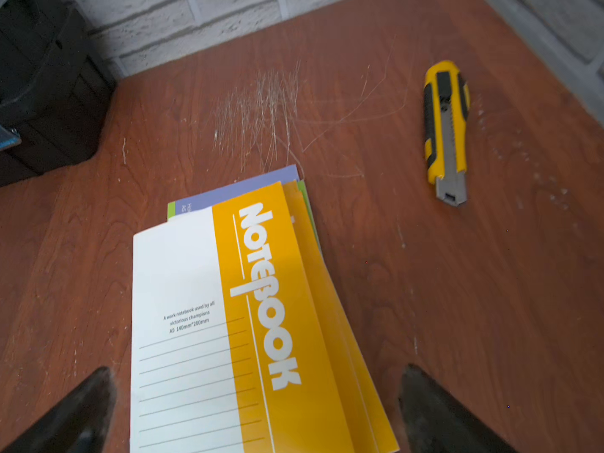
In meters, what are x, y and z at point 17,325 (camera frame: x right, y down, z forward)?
(-0.305, 0.100, 0.264)

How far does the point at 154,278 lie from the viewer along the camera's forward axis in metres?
0.227

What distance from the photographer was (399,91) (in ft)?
1.071

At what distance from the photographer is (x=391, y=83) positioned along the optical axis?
0.333m

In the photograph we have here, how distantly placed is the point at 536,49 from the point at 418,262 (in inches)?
10.63

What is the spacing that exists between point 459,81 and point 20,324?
50.9 centimetres

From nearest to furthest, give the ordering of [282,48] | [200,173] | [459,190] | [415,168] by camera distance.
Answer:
[459,190], [415,168], [200,173], [282,48]

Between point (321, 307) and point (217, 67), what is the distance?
1.234 feet

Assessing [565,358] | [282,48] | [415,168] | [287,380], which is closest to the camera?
[287,380]

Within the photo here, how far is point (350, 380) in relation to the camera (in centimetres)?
18.4

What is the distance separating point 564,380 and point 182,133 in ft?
1.336

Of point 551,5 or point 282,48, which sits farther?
point 282,48

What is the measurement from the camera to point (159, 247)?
236mm

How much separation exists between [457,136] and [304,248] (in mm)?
169

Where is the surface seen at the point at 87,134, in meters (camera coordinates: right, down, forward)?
(-0.307, -0.124, 0.363)

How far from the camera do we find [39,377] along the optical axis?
0.236 m

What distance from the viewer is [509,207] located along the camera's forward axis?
25.3 cm

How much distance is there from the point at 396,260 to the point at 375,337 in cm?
6.0

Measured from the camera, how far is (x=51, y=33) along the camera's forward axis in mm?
321

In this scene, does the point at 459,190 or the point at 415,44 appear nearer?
the point at 459,190

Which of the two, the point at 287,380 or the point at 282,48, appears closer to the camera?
the point at 287,380

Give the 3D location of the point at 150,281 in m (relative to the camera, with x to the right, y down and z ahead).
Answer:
(-0.130, 0.044, 0.226)

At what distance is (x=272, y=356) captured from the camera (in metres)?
0.189
